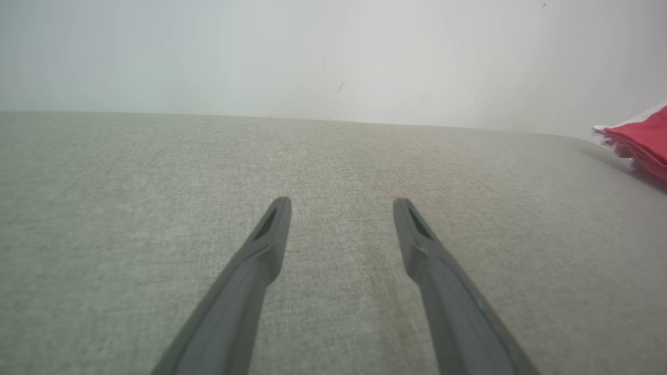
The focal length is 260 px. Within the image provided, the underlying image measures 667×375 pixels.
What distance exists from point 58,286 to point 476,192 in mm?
225

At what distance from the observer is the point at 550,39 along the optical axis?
19.99 inches

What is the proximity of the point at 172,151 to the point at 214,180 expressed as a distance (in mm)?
52

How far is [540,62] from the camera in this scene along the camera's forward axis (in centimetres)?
53.4

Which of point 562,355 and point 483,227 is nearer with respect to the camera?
point 562,355

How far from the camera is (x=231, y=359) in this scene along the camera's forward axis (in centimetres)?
5.7

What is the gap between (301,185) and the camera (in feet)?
0.529

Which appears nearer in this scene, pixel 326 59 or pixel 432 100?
pixel 326 59

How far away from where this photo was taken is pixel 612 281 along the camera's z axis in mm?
127

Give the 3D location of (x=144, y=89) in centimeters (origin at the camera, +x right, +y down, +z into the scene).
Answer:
(-28.1, -14.5, 37.1)

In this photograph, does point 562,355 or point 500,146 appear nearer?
point 562,355

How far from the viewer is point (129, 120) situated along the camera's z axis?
222 millimetres

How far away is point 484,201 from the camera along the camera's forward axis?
0.176m

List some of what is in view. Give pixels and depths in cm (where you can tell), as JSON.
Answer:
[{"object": "pale wall", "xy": [311, 50], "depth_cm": 40.3}, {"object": "garment", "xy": [646, 136]}]

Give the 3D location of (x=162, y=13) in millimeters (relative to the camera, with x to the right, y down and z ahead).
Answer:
(-227, -231, 325)

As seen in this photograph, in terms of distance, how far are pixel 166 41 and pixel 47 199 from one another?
12.52 inches

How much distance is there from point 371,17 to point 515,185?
34.3cm

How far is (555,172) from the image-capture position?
230 millimetres
